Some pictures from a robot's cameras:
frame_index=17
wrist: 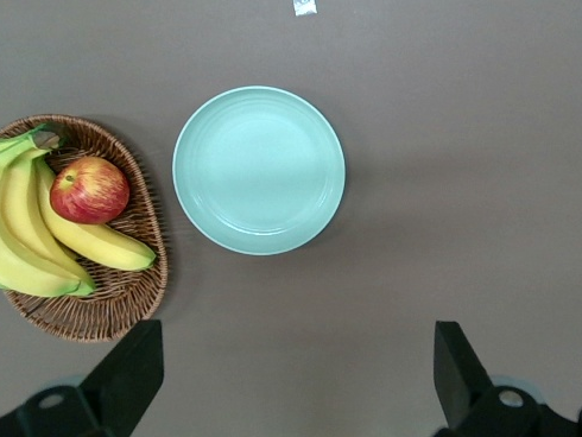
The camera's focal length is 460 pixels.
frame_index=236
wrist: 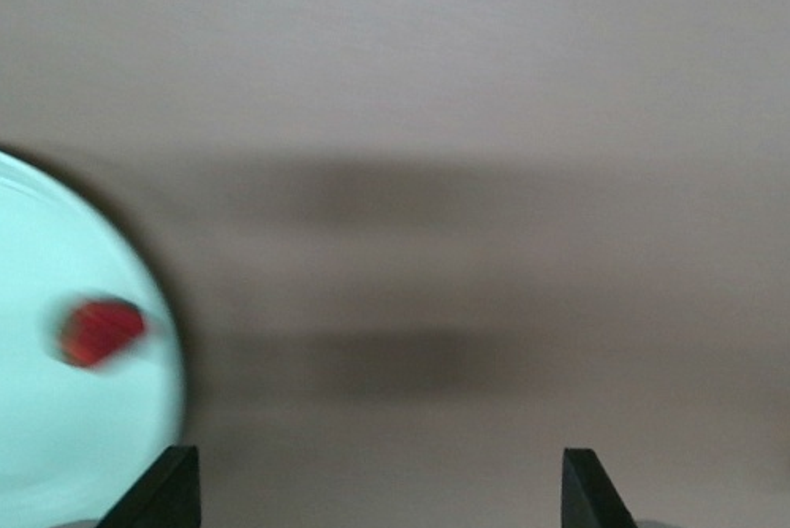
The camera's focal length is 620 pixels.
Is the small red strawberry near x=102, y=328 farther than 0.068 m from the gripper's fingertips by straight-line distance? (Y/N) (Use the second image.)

Y

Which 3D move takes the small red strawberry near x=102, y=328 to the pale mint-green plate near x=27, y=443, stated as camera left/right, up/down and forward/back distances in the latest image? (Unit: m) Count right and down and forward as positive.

(-0.051, 0.058, 0.030)

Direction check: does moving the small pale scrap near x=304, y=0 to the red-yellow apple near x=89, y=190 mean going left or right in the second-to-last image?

left

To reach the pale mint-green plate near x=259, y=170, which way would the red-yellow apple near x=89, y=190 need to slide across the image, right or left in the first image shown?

right

